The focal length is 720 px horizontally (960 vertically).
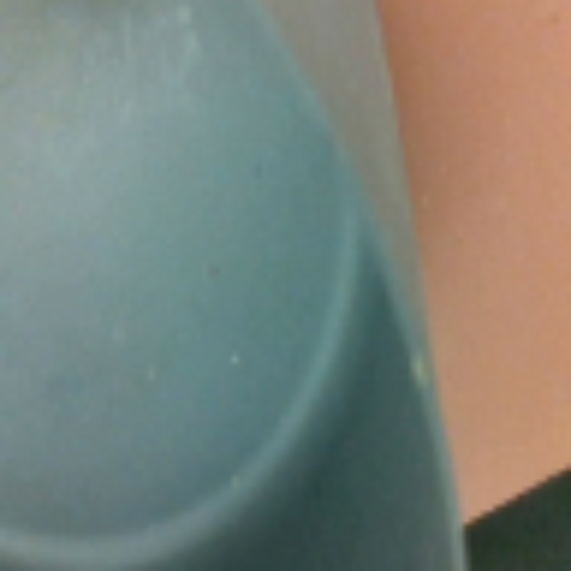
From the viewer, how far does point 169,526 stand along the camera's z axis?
13.6 cm

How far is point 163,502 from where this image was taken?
0.136 m

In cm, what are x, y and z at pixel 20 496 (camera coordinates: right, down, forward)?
(-5.1, 3.1, 14.1)

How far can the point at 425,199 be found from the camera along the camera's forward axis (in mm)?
115

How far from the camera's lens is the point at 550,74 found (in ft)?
0.357

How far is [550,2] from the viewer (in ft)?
0.346

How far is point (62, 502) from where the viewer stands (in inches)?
5.54

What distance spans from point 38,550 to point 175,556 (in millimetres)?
29

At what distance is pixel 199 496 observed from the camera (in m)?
0.133

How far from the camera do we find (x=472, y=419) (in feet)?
0.422

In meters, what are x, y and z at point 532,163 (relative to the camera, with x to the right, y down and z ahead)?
(0.038, -0.014, 0.112)

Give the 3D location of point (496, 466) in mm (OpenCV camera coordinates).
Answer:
(38, 25, 131)

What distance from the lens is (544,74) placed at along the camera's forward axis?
0.357ft
